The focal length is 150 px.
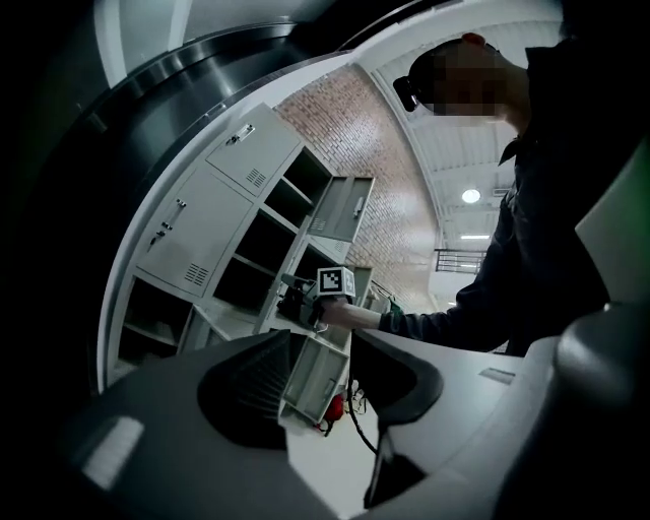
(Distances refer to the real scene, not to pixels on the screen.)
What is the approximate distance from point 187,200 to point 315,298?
59.6 cm

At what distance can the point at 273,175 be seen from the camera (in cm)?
65.6

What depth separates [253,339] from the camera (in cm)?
7.0

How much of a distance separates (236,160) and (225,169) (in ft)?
0.196

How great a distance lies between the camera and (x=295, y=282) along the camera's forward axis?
0.389 m

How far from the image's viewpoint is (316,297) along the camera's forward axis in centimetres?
35.3

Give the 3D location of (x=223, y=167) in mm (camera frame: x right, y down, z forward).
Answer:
(-423, -383, 510)

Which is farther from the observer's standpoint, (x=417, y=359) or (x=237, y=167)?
(x=237, y=167)

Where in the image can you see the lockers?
(203,223)

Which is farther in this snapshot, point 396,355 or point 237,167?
point 237,167

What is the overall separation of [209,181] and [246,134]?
285 mm

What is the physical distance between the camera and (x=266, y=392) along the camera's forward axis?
66mm

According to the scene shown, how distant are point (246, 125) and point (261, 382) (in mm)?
898

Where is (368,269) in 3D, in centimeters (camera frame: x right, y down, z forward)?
(23.5, 5.8, 83.7)

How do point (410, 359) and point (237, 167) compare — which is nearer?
point (410, 359)

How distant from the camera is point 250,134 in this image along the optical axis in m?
0.552

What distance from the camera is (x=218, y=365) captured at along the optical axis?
0.044 m

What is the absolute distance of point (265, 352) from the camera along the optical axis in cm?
6.7
